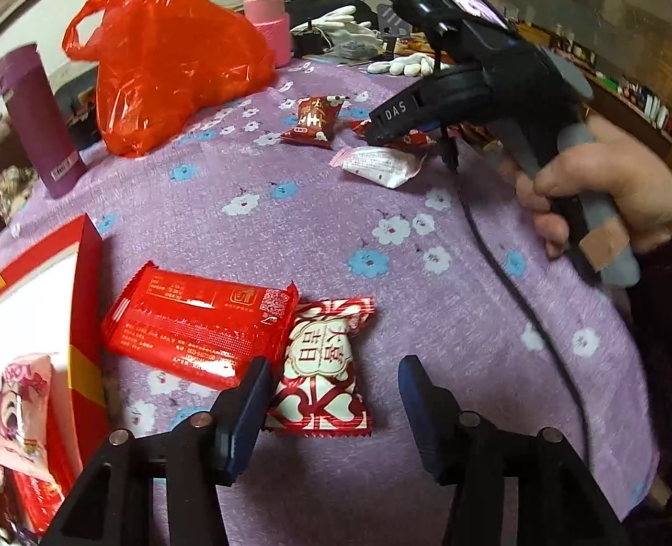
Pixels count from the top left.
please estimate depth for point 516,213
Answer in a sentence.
The depth is 19.4 cm.
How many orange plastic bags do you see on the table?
There is one orange plastic bag.
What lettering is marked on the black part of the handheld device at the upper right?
The letters "DAS".
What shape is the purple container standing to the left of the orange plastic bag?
It is a tall cylinder.
